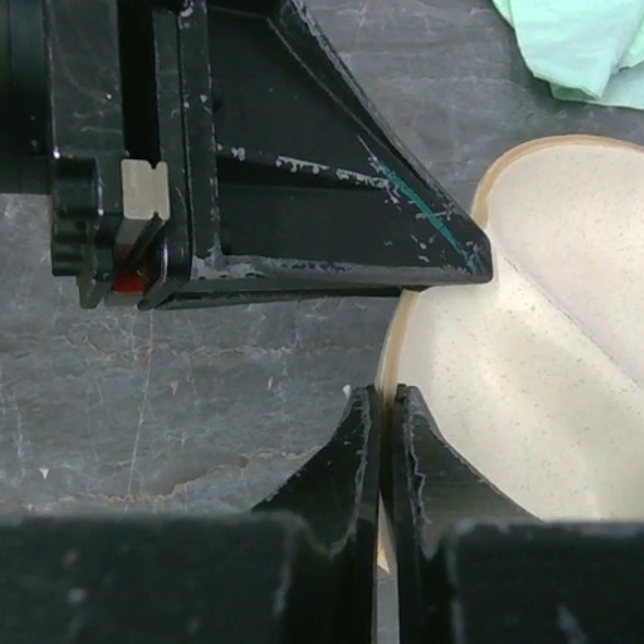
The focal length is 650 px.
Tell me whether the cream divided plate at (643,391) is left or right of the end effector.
right
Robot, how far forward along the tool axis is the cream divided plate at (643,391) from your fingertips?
2.8 cm
